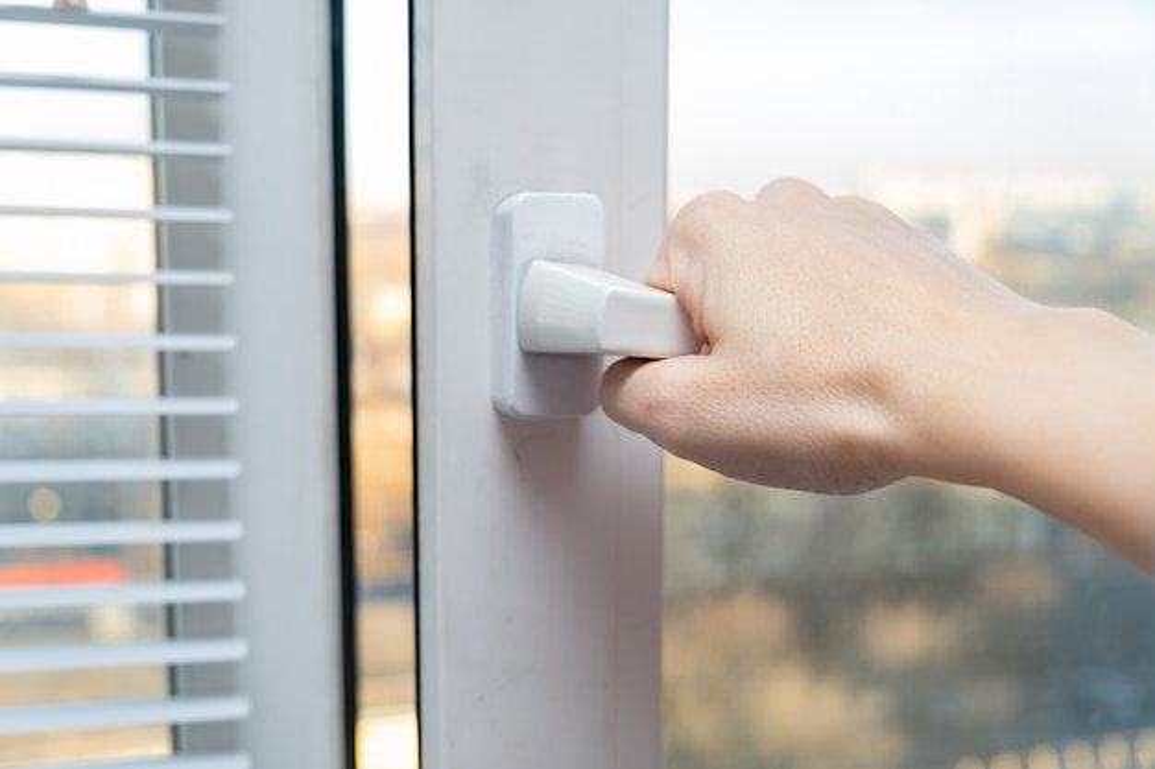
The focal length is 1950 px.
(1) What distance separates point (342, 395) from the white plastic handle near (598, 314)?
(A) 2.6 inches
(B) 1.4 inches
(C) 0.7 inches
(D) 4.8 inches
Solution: D
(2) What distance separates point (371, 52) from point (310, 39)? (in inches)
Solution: 0.9 inches.
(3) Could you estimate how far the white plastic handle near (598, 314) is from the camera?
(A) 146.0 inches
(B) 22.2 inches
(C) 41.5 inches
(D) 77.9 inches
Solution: B
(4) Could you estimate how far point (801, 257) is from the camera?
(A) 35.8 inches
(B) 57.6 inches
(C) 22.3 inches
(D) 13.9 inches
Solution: C
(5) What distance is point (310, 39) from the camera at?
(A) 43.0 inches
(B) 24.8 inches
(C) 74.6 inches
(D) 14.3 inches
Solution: B
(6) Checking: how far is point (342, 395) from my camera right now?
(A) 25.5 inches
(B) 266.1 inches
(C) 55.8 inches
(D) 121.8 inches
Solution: A
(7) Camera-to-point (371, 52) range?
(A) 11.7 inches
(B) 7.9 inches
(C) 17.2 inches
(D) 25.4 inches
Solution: D
